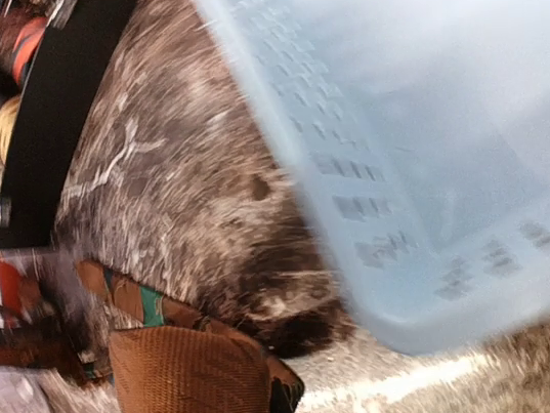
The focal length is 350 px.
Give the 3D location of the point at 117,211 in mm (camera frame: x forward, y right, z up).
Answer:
(281, -135, -4)

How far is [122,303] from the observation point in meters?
0.271

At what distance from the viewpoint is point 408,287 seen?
0.318ft

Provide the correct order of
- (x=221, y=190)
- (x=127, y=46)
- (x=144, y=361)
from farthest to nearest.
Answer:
(x=127, y=46) > (x=221, y=190) > (x=144, y=361)

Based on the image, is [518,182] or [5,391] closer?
[518,182]

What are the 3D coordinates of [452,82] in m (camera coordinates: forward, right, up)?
(0.144, 0.084, 0.058)

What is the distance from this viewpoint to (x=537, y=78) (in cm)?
12.2

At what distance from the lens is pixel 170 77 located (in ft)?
0.804

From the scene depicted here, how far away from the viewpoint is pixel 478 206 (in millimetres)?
139

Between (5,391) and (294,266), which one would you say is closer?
(294,266)

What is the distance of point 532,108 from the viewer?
4.90 inches

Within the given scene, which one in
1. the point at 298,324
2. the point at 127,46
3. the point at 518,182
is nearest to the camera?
the point at 518,182

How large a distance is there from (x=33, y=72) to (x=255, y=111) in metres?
0.214

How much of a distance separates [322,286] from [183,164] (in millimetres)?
126

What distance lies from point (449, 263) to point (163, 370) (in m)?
0.133

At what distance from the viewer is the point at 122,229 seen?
277mm

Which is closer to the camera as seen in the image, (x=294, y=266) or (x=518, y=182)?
(x=518, y=182)

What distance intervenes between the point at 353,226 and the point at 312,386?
132 millimetres

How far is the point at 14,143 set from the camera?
0.268m

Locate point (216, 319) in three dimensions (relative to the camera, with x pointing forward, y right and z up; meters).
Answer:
(0.220, -0.038, -0.074)

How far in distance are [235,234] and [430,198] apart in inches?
4.54

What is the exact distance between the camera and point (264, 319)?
0.200m

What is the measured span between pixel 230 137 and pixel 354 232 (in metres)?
0.139
